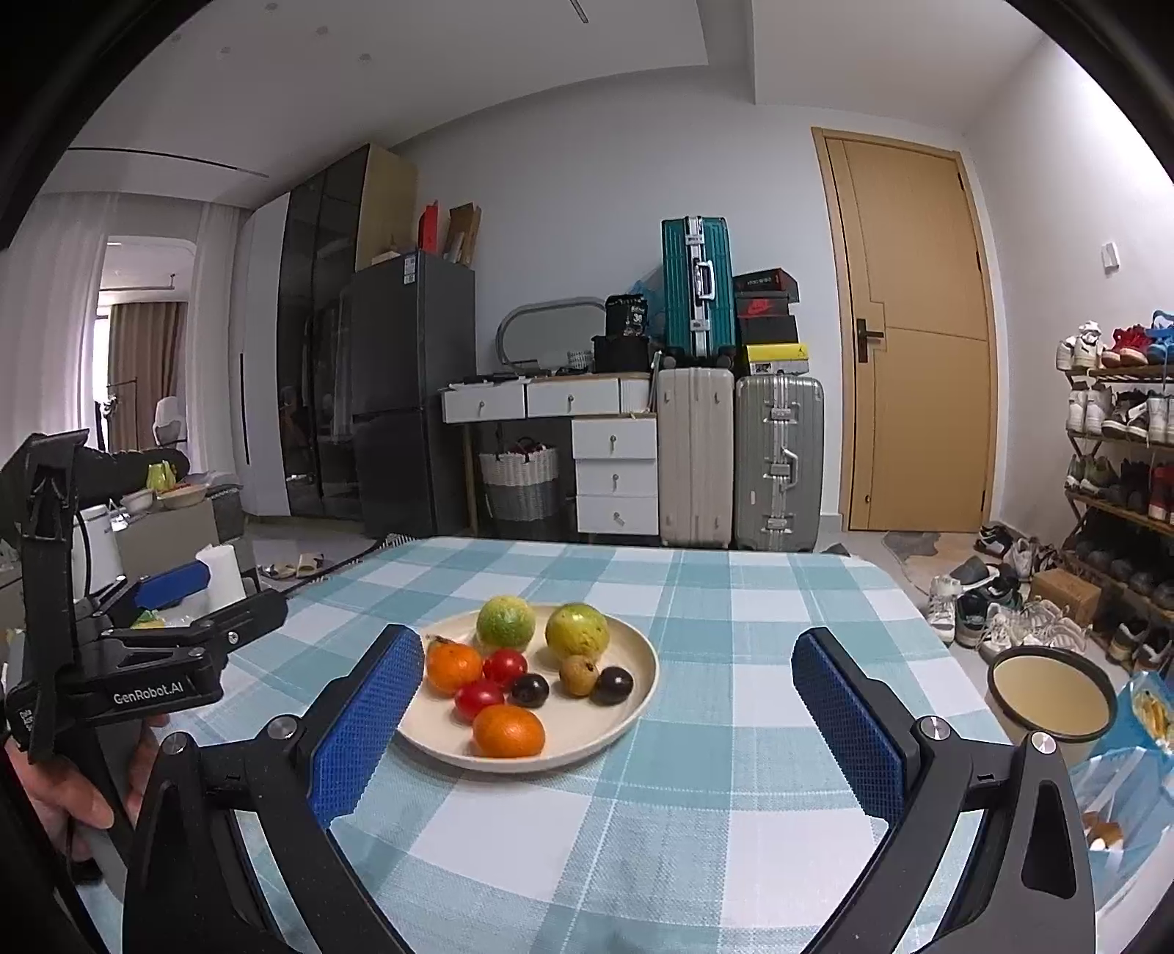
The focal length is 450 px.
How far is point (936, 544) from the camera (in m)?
1.79
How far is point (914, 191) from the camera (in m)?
1.62
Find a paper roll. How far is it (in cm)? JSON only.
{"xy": [226, 588], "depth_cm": 52.2}
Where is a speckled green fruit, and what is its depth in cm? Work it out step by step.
Position in the image: (507, 617)
Edges: (477, 619), (535, 624)
Size in the image = √((535 - 477)² + (624 - 619)²) = 58 px
Actual size ≈ 4.7 cm
Depth = focal length × actual size / size in the image = 450 × 4.7 / 58 = 36.5 cm
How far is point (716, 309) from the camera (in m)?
1.72
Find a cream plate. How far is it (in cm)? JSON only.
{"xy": [580, 726], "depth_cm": 27.1}
